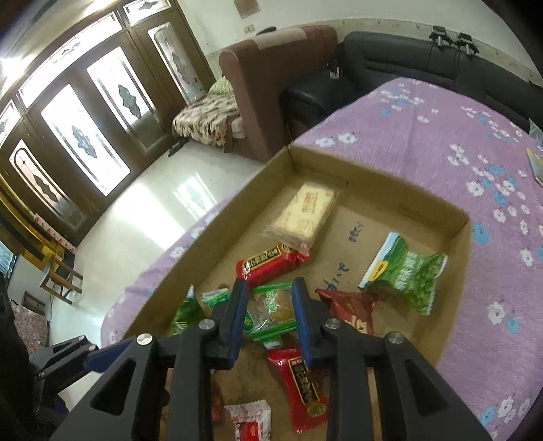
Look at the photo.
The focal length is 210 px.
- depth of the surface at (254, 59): 85 centimetres.
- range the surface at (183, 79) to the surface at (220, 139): 171 centimetres.
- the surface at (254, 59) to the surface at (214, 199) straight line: 104 centimetres.
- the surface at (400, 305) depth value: 13 centimetres.
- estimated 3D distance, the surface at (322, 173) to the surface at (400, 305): 15 centimetres.
